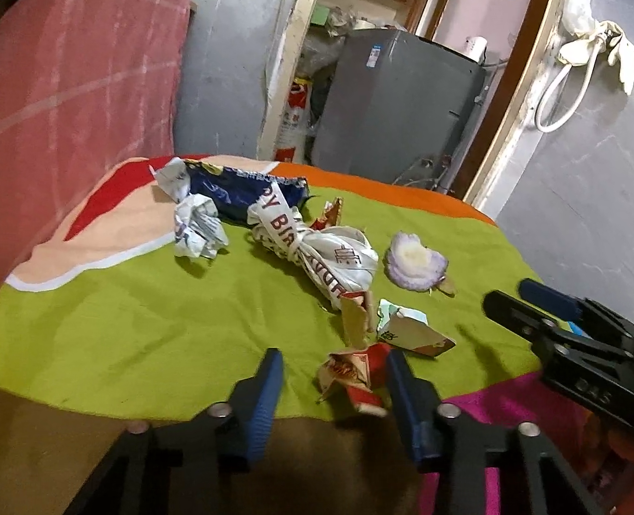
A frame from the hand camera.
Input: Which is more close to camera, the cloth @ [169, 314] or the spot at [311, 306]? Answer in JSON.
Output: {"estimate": "cloth @ [169, 314]"}
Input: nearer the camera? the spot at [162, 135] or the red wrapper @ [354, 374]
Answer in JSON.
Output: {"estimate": "red wrapper @ [354, 374]"}
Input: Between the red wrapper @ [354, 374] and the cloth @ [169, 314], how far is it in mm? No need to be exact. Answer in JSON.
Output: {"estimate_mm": 93}
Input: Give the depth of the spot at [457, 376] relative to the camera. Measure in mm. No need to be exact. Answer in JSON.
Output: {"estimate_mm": 142}
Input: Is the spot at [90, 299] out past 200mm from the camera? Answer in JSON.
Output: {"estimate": false}
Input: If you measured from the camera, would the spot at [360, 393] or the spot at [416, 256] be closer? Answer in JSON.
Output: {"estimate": "spot at [360, 393]"}
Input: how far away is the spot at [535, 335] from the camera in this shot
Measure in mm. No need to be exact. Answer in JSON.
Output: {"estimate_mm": 119}
